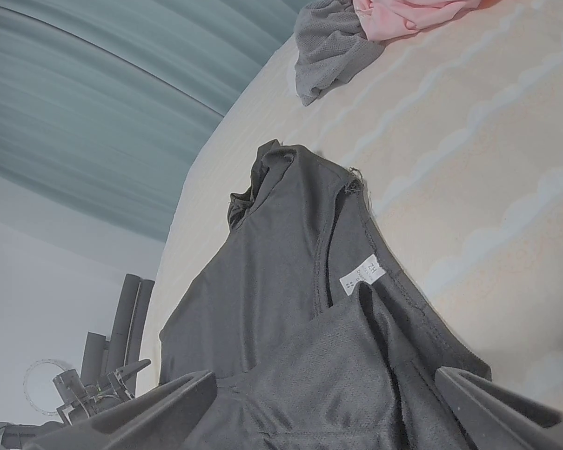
**Question:** distance the spot at (x=98, y=281) and the spot at (x=313, y=315)
Measure in centimetres. A rough figure will do. Just the number.
**Answer:** 267

**Question:** Guess how far the spot at (x=532, y=349) is from the lens. Measure in centimetres. A rough figure will do. Just the number.
**Answer:** 6

**Question:** Could you estimate how far the spot at (x=313, y=315) is from the camera? Measure in centimetres. A rough figure will do. Just the number.
**Answer:** 18

**Question:** For the log: distance between the spot at (x=532, y=349) and the spot at (x=142, y=122)? Measure in centimetres. A rough figure will do. Just the number.
**Answer:** 207

**Question:** Looking at this photo, is the spot at (x=465, y=207) or the spot at (x=98, y=281) farther from where the picture was taken?
**Answer:** spot at (x=98, y=281)

